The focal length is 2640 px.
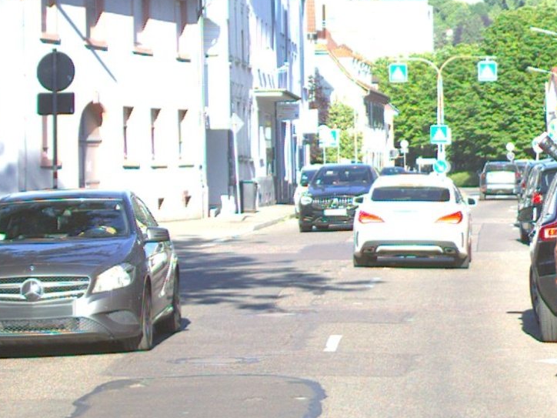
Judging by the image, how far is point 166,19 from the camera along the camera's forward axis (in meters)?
71.3

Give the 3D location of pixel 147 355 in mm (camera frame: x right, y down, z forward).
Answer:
(-1100, 1224, 22250)

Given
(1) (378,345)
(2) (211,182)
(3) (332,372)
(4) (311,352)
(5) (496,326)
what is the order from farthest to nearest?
1. (2) (211,182)
2. (5) (496,326)
3. (1) (378,345)
4. (4) (311,352)
5. (3) (332,372)

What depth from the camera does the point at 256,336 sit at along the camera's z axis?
24.3m

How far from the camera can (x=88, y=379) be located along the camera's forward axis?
19.8m

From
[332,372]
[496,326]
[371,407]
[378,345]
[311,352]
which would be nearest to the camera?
[371,407]

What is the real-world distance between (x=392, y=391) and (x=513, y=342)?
5.41m

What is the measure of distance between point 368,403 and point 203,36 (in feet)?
190

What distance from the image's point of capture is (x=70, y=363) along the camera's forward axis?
2142 cm

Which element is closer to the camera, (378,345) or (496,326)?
(378,345)

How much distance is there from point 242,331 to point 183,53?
157 ft

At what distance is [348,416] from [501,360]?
5.04m

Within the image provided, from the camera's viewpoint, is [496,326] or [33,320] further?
[496,326]

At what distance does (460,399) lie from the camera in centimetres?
1779

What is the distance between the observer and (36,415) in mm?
17304

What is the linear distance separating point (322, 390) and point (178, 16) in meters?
53.8

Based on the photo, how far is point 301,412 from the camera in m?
16.7

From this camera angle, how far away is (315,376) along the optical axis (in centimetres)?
1945

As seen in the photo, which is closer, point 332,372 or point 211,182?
point 332,372

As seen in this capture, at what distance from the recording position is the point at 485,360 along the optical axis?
2138 centimetres

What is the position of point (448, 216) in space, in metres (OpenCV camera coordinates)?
(2.52, 0.12, 39.10)

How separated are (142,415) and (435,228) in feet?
73.4

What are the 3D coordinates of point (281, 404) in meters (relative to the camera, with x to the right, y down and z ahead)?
(0.02, 1.27, 17.22)
